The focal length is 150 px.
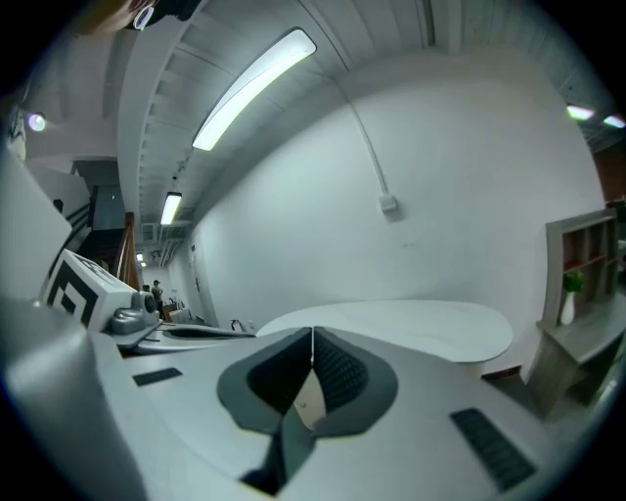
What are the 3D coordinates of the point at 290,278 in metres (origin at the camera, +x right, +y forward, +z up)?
(-0.243, 1.537, -0.283)

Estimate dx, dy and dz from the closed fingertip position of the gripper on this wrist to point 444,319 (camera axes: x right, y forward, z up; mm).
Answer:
(543, 352, -226)

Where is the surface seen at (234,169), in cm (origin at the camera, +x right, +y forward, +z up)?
(-126.2, 200.3, 129.8)

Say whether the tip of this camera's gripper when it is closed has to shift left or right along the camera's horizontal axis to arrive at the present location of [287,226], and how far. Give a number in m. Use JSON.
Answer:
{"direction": "left", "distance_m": 0.274}

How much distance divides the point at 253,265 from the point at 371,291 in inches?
58.23

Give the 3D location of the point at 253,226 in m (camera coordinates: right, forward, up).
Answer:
(-0.780, 1.823, 0.326)

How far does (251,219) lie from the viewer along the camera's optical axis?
1837 mm

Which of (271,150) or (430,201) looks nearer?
(430,201)

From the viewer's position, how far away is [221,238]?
92.26 inches

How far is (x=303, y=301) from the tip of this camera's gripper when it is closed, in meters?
1.436

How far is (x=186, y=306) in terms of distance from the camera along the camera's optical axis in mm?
4315

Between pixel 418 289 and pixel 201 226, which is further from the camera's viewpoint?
pixel 201 226

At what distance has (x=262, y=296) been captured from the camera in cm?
183.7

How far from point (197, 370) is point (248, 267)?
6.841ft

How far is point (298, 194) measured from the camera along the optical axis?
1405 millimetres

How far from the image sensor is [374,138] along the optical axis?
0.975 m

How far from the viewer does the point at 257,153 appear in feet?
5.599

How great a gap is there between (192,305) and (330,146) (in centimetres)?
561.9

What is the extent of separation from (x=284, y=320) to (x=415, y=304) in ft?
2.506

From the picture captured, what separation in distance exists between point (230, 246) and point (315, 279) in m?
1.634

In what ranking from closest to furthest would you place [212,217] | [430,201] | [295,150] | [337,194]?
[430,201] < [337,194] < [295,150] < [212,217]

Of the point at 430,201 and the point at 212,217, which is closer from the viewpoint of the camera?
the point at 430,201

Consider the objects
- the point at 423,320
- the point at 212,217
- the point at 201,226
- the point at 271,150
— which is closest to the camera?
the point at 423,320

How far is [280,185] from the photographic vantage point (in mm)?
1530

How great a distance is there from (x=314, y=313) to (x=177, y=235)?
4.561 metres

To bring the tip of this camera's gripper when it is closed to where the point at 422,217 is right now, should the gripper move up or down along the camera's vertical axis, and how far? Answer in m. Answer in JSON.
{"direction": "up", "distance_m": 0.285}

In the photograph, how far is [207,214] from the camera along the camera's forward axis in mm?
2589
